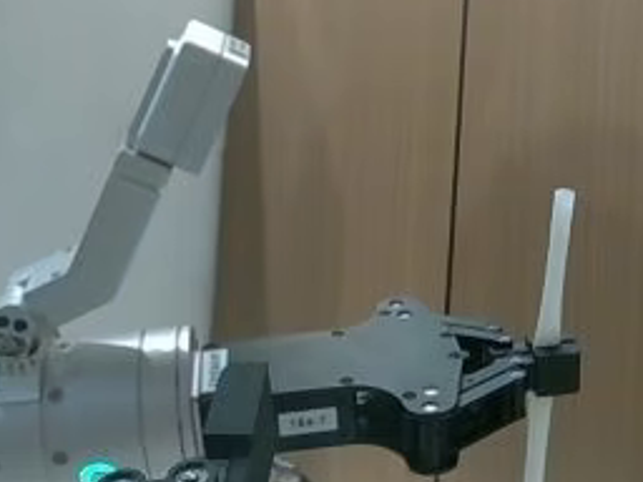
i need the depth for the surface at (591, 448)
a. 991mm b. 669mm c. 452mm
b
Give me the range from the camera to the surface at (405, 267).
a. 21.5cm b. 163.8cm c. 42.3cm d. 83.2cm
d
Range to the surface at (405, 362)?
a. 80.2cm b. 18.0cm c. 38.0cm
c
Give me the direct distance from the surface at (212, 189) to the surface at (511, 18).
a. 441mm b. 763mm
a
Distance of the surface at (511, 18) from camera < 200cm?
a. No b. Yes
b
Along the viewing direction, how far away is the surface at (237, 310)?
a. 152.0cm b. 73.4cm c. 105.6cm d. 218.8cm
c
